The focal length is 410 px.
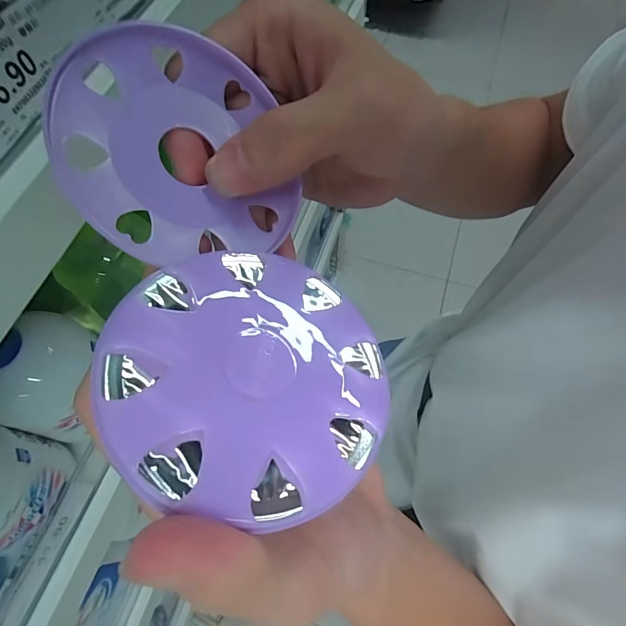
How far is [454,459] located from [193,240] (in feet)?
0.827

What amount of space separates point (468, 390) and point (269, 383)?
0.775ft

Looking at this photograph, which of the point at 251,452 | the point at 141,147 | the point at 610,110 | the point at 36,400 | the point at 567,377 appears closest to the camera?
the point at 251,452

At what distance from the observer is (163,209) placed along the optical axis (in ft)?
0.404

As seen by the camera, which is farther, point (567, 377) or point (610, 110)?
point (610, 110)

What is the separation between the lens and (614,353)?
19.5cm

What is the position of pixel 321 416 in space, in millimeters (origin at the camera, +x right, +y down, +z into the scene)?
(2, 26, 103)

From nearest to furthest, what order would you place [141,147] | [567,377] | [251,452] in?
[251,452] → [141,147] → [567,377]

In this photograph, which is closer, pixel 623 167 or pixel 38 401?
pixel 623 167

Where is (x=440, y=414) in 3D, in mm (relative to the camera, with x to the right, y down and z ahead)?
(102, 81, 329)

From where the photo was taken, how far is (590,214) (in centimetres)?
22.6

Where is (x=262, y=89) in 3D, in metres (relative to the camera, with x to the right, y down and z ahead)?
(-0.017, -0.076, 0.141)

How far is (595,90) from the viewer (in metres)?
0.275

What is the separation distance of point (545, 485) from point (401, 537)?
83 mm

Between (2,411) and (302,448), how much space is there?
10.75 inches

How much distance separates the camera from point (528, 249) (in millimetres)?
289

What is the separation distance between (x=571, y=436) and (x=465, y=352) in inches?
4.35

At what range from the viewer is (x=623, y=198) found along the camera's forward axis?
202 mm

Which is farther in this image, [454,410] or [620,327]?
[454,410]

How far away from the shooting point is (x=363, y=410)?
0.108 metres

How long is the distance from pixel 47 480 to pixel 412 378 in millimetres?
333

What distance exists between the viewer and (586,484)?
18.8cm

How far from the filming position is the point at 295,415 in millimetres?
101
